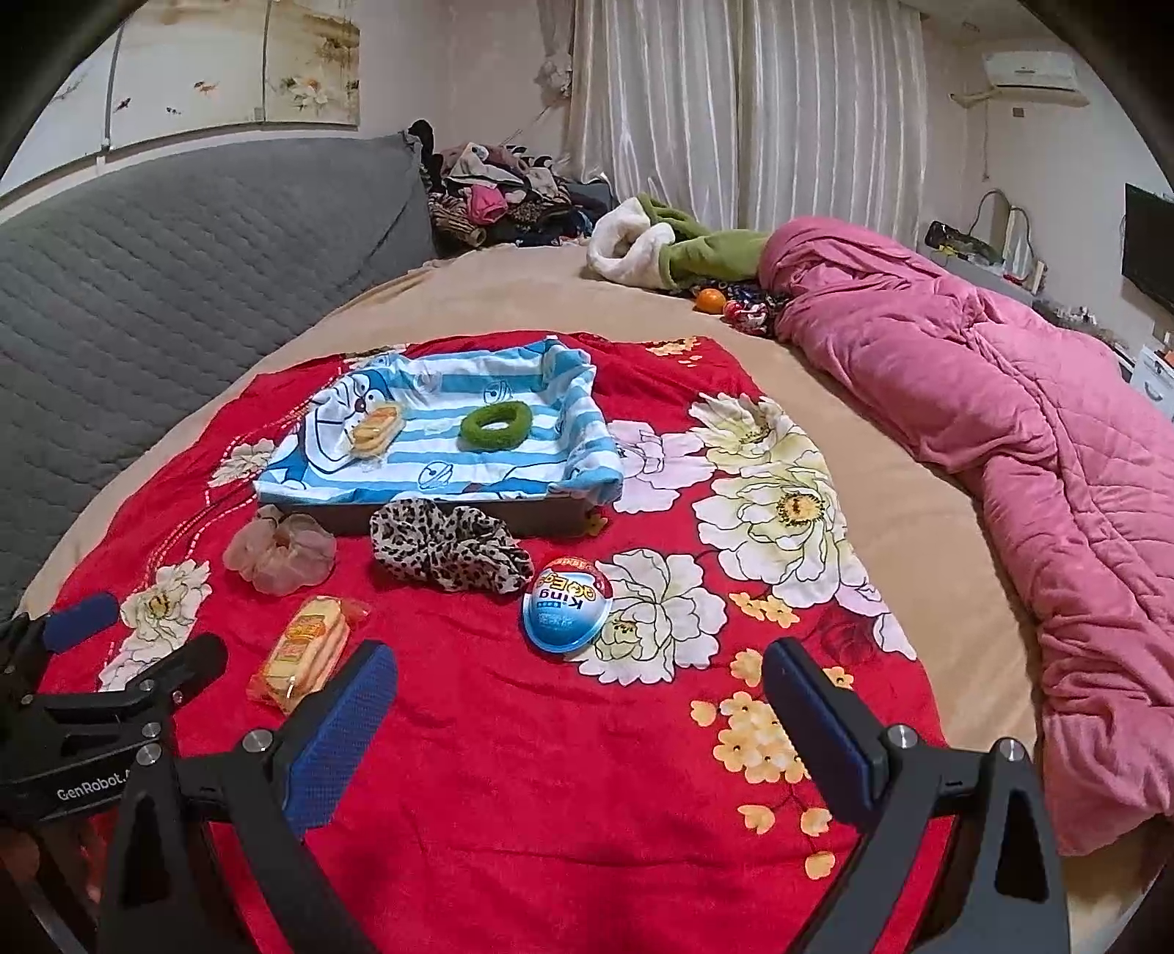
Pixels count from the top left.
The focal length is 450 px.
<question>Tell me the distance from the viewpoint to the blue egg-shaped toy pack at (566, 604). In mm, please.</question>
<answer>Close to 258 mm.</answer>
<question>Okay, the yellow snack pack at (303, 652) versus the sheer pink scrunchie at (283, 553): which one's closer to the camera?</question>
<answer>the yellow snack pack</answer>
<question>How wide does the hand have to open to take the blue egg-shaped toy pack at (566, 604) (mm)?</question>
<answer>Approximately 50 mm.</answer>
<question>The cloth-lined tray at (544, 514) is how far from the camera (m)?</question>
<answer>About 0.342 m from the camera.</answer>
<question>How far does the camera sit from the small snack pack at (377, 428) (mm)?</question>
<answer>It's about 426 mm away.</answer>
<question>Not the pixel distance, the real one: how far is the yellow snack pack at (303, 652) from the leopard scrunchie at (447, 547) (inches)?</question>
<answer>Roughly 4.7 in.</answer>
